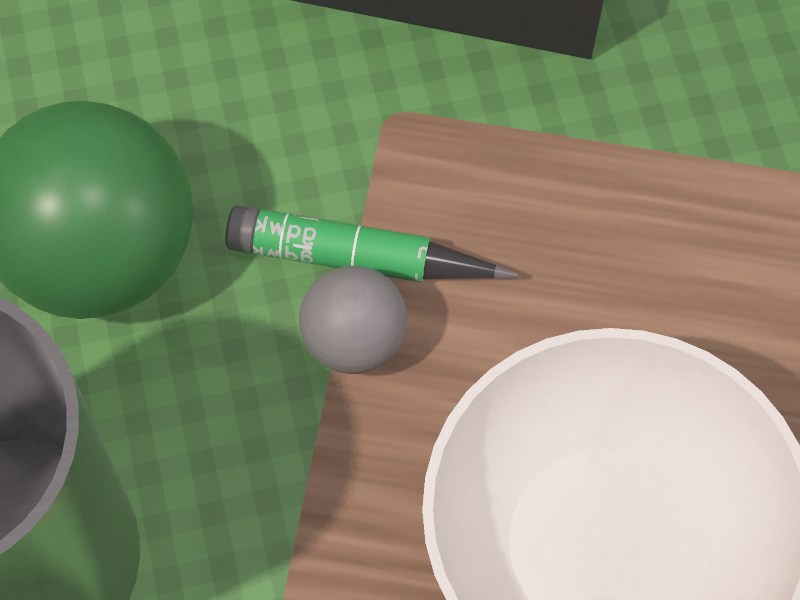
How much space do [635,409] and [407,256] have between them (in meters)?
0.086

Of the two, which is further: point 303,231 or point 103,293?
point 303,231

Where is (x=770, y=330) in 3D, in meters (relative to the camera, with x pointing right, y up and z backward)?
(0.118, -0.010, -0.572)

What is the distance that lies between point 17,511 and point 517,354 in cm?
15.8

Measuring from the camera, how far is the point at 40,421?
1.749 ft

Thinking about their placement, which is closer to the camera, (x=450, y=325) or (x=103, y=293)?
(x=103, y=293)

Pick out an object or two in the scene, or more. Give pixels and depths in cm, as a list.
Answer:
- marker (351, 247): 56.8 cm

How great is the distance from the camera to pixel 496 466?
54.1 centimetres

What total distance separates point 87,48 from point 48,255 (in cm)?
11.8

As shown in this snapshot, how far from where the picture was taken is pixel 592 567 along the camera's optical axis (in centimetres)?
53.6

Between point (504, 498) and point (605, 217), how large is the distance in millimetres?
105

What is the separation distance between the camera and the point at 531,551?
1.766 feet

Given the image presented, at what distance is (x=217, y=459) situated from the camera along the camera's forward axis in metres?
0.555

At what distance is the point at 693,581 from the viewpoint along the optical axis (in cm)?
53.5

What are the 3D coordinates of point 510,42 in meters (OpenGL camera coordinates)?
(0.038, 0.088, -0.614)

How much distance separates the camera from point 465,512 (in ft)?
1.742

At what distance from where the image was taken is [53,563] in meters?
0.456
